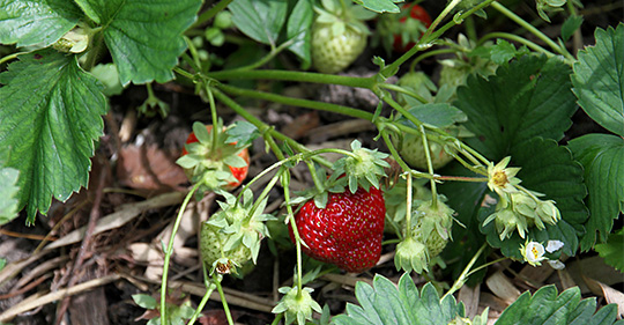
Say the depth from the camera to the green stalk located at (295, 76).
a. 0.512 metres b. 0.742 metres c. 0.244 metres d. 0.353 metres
d

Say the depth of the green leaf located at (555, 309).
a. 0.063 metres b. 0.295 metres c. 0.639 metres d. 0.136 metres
b

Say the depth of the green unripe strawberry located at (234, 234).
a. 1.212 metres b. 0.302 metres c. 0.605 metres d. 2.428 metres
b

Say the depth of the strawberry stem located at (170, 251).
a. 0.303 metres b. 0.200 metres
a

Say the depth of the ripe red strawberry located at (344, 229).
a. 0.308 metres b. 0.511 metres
a

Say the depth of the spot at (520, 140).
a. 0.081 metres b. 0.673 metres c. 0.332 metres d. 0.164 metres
c

